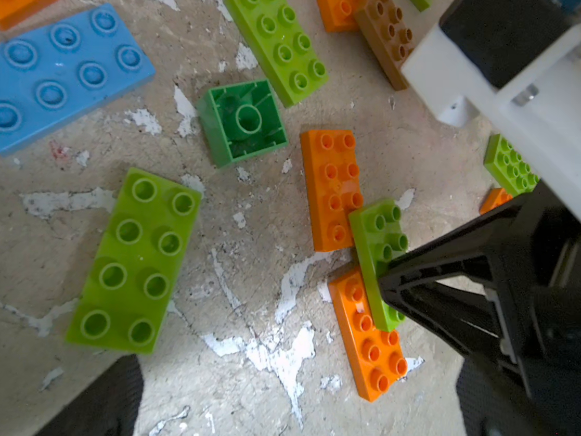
How far must the end effector move forward until its tips are level with the blue brick at 36,80?
Roughly 68 mm.
What move in the plane at right angles to the fingers makes the tool tip face the blue brick at 36,80 head-on?
Left by 98 mm, up by 60 mm.
